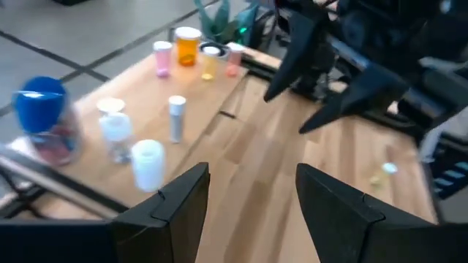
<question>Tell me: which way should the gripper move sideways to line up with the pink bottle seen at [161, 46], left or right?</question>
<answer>left</answer>
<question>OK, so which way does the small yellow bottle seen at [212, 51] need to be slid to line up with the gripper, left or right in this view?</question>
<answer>right</answer>
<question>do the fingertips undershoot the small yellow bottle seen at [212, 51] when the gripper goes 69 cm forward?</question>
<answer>no</answer>
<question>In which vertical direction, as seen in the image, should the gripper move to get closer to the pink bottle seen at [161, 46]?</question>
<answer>up</answer>
